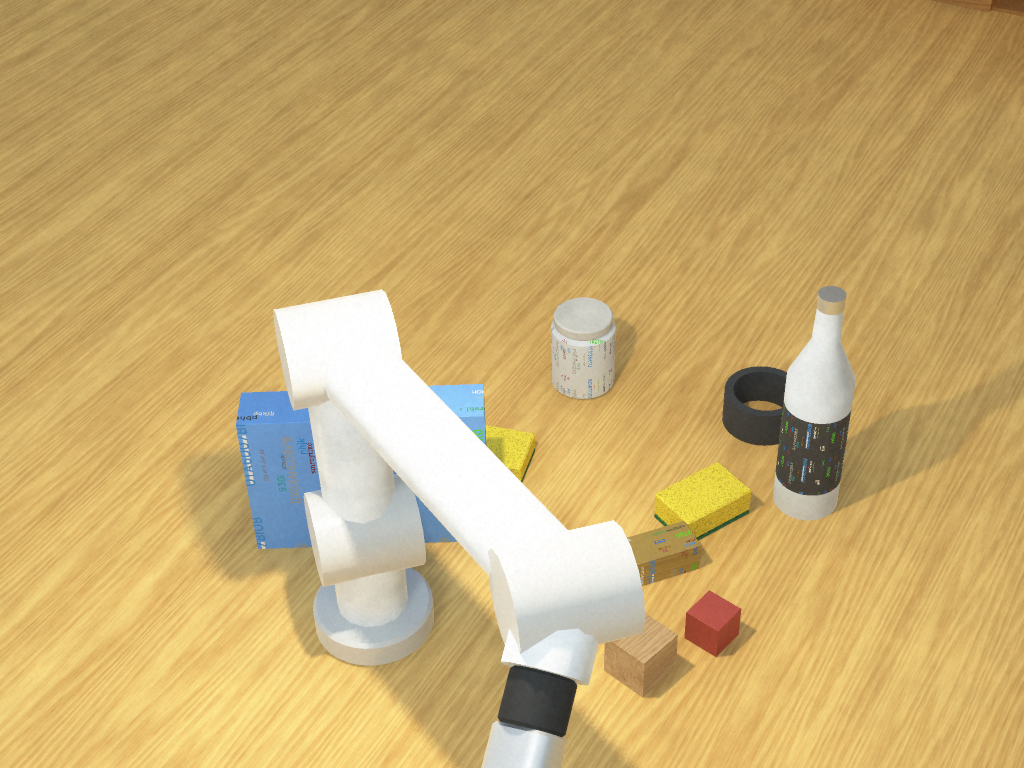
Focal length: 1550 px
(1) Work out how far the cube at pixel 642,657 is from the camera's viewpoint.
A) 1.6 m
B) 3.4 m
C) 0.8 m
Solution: A)
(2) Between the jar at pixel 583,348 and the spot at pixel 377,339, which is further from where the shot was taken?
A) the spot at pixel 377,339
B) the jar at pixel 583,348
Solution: B)
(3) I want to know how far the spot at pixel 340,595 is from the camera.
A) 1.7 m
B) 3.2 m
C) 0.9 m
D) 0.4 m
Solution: A)
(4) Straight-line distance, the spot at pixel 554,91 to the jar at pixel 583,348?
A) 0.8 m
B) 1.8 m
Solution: A)
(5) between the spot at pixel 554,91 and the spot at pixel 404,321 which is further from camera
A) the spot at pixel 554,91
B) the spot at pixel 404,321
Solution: A)
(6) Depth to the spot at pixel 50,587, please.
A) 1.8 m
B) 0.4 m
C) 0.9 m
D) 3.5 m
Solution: A)
